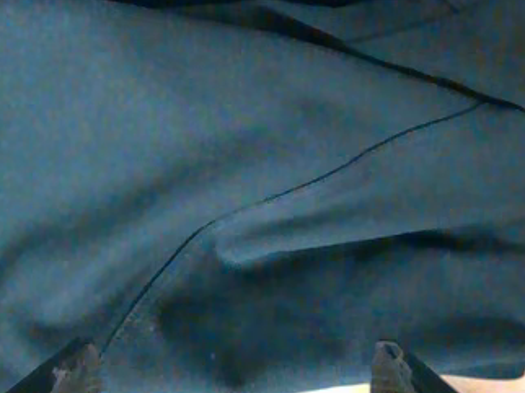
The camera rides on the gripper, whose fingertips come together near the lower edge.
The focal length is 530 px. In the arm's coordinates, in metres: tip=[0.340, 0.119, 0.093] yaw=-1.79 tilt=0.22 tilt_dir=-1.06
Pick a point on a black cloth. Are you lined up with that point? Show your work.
Black cloth: pixel (163, 137)
Going straight down, the gripper lands at: (191, 207)
Offset right in the picture: about -0.009 m
Offset up in the picture: about 0.026 m
Picture right, in the arm's axes = (cos(yaw), sin(yaw)) = (cos(-1.79), sin(-1.79)) = (-0.217, -0.976)
Picture up, in the arm's axes = (-sin(yaw), cos(yaw)) = (0.976, -0.217)
Move = offset right * picture right + offset up * picture up = -0.009 * (-0.217, -0.976) + 0.026 * (0.976, -0.217) = (0.027, 0.003) m
Goal = tip + move = (0.340, 0.119) + (0.027, 0.003) = (0.367, 0.122) m
Length of the move = sqrt(0.027^2 + 0.003^2) = 0.027 m
Lined up (within 0.02 m)? 0.027 >= 0.02, so no
